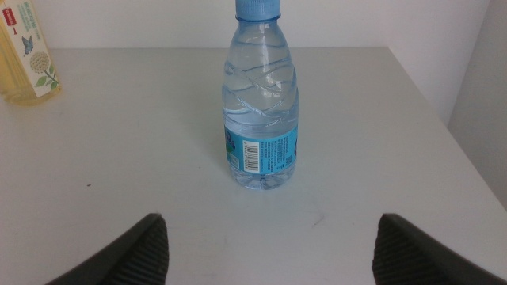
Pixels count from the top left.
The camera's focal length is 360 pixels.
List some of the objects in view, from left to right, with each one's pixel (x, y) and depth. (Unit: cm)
- yellow liquid bottle: [28, 77]; 44.5 cm
- clear plastic water bottle: [261, 94]; 26.9 cm

